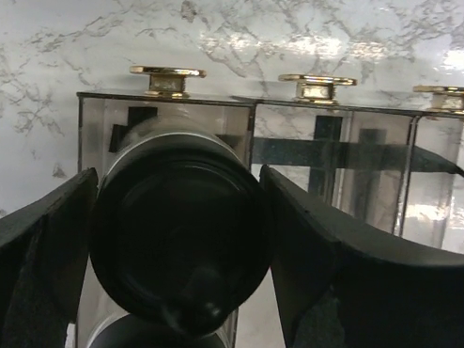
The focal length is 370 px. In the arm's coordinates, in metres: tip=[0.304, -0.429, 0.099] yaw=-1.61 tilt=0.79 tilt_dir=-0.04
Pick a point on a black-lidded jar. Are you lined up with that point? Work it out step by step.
Black-lidded jar: pixel (179, 251)
Where the gripper would land if lowered straight down: (178, 177)
Offset right in the image ≈ 0.001 m
Offset up in the image ≈ -0.014 m
Image right, in the arm's axes = (cos(yaw), sin(yaw)) = (cos(-1.61), sin(-1.61)) = (-0.039, -0.999)
Image up, in the arm's axes = (-sin(yaw), cos(yaw)) = (0.999, -0.039)
Move = offset right · image right + offset up · image up = 0.001 · (-0.039, -0.999) + (-0.014) · (0.999, -0.039) = (-0.014, 0.000) m
Target = tip + move = (0.304, -0.429) + (-0.014, 0.000) = (0.290, -0.429) m
Length of the move = √((-0.014)² + 0.000²) = 0.014 m
Lined up (within 0.02 m)? 0.014 < 0.02, so yes
